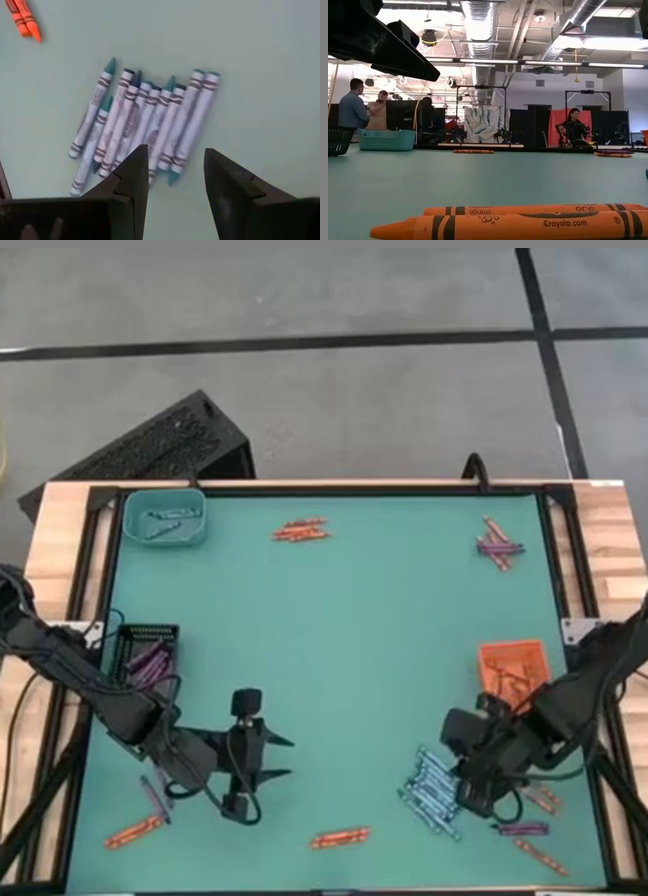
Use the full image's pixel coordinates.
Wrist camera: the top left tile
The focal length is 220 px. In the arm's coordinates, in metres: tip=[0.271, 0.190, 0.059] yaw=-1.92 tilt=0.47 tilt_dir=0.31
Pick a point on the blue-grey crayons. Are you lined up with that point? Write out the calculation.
Blue-grey crayons: at (141, 123)
Going straight down, the gripper lands at: (194, 147)
Offset right in the image ≈ -0.041 m
Offset up in the image ≈ 0.016 m
Image right, in the arm's axes = (cos(yaw), sin(yaw)) = (cos(-1.92), sin(-1.92)) = (-0.342, -0.940)
Image up, in the arm's axes = (-sin(yaw), cos(yaw)) = (0.940, -0.342)
Move = offset right × image right + offset up × image up = -0.041 × (-0.342, -0.940) + 0.016 × (0.940, -0.342) = (0.029, 0.033) m
Target = tip + move = (0.271, 0.190) + (0.029, 0.033) = (0.300, 0.223) m
Distance to move = √(0.029² + 0.033²) = 0.044 m
Lined up (within 0.02 m)? 0.044 ≥ 0.02, so no
